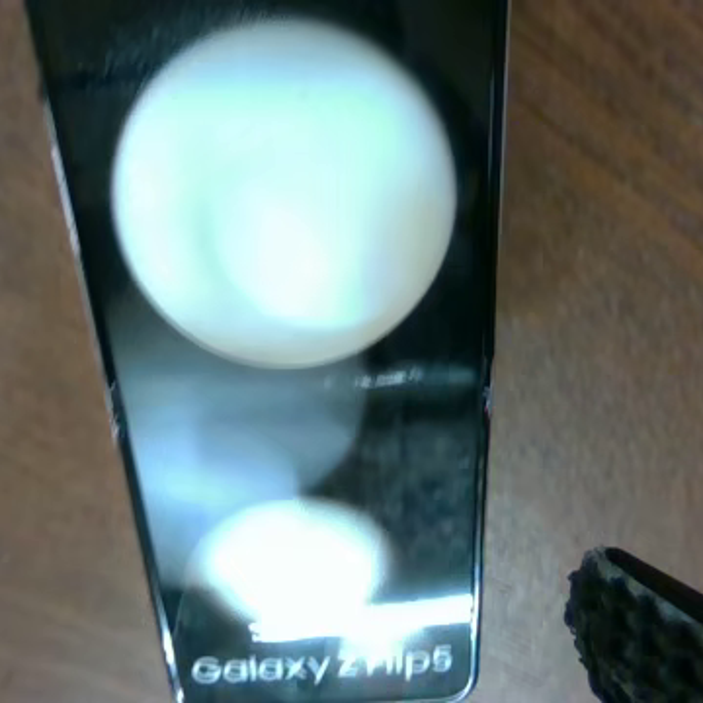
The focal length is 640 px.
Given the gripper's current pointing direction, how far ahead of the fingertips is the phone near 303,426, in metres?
0.033 metres
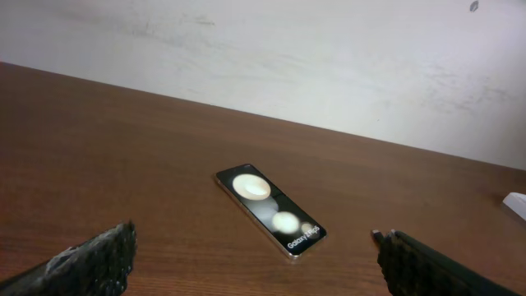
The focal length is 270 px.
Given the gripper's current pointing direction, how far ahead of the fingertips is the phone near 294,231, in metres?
0.186 metres
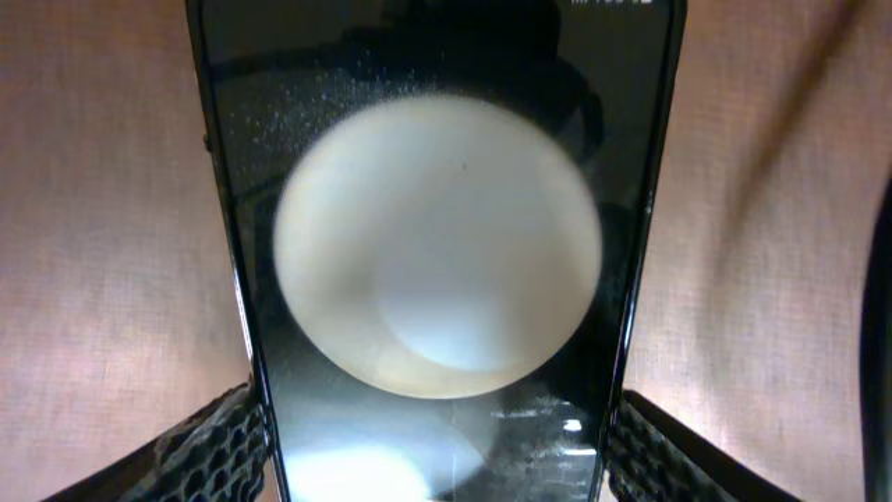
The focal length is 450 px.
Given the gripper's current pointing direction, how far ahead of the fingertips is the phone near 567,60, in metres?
0.005 metres
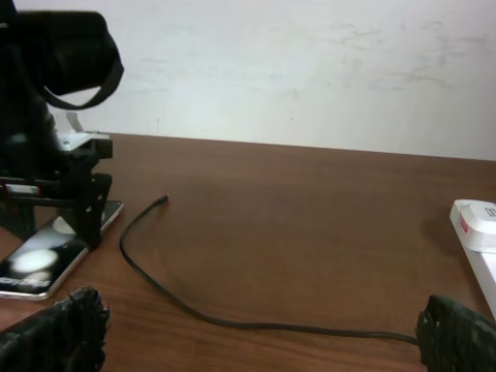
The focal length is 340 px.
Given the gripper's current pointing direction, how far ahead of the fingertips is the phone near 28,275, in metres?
0.188 metres
